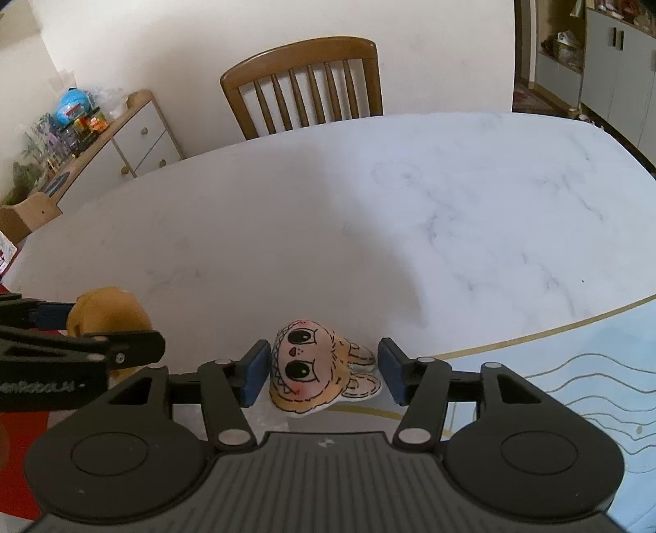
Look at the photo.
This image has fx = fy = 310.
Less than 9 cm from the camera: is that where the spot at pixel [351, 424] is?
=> Nope.
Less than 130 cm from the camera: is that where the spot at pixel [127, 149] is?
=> Yep.
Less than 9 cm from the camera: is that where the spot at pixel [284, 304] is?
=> Nope.
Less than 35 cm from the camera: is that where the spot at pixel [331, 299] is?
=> Yep.
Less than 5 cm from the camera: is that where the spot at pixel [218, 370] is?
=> Nope.
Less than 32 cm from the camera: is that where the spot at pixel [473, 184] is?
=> Yep.
